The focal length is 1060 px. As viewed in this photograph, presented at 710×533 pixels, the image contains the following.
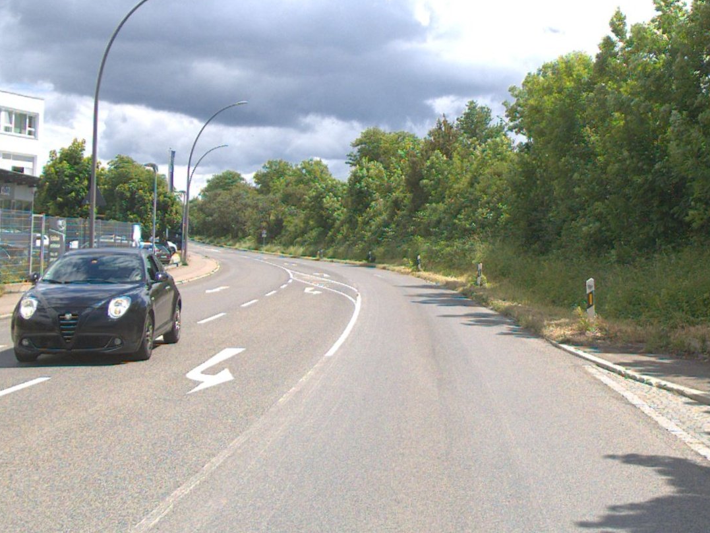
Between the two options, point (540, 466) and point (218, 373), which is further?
point (218, 373)

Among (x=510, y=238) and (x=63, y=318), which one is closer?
(x=63, y=318)

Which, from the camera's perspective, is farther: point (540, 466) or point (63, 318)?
point (63, 318)

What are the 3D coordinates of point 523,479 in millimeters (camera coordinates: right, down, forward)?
(1146, 1385, 7195)

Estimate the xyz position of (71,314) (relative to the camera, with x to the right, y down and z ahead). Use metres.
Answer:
(-3.64, 0.58, 14.23)

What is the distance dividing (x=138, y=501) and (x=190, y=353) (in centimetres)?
887

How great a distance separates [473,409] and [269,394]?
7.17 ft

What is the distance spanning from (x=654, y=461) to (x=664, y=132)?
1976cm

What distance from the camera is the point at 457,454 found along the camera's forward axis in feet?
26.4

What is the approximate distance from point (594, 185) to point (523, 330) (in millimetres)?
11828

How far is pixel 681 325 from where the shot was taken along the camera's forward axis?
1826 cm

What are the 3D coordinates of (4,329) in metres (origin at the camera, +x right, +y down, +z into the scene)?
(-6.32, 1.08, 20.03)

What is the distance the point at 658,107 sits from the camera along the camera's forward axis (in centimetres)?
2578

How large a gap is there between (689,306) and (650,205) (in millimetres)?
6761

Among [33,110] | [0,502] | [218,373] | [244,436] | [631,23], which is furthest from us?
[33,110]

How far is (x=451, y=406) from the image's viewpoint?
413 inches

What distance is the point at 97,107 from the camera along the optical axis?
36536mm

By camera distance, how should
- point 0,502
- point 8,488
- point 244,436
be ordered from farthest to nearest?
point 244,436
point 8,488
point 0,502

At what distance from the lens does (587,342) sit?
1741 cm

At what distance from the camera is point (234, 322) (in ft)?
70.9

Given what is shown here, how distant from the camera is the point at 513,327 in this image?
2117 centimetres

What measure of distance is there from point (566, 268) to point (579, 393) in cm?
1764

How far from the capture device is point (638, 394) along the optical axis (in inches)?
453
